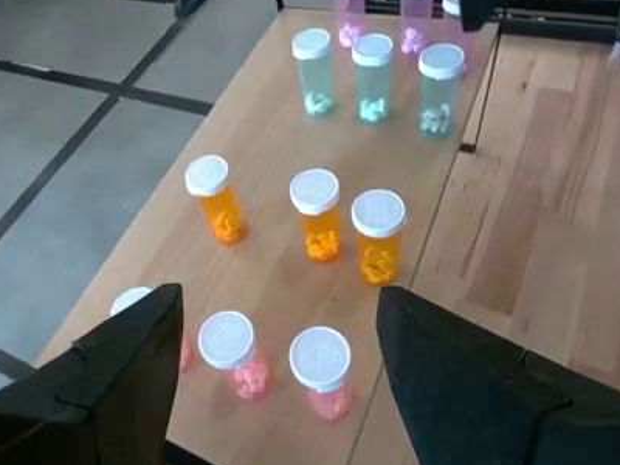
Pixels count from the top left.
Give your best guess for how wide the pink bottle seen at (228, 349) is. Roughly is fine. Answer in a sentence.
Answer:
To fit around the pink bottle seen at (228, 349), the fingers should spread 21 mm.
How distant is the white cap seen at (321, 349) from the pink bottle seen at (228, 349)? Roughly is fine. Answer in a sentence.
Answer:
The actual distance between the pink bottle seen at (228, 349) and the white cap seen at (321, 349) is close to 43 mm.
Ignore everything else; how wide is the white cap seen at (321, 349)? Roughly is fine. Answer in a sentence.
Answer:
The span of the white cap seen at (321, 349) from edge to edge is 27 mm.
